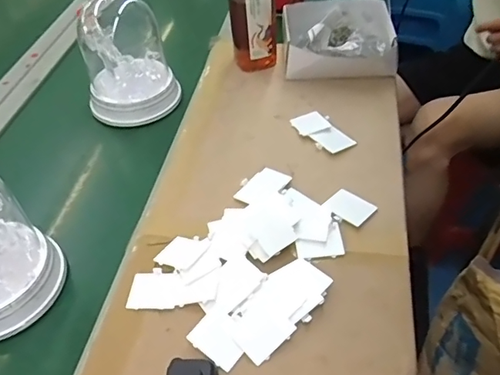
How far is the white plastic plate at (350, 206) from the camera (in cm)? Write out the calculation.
Opposite edges: (330, 197), (369, 219)
True size ≈ 5.7 cm
Size in pixels = sqrt((369 - 330)^2 + (219 - 197)^2) = 45 px
Focal length ≈ 480 px
Depth = focal length * true size / size in pixels = 480 * 5.7 / 45 = 60.8 cm
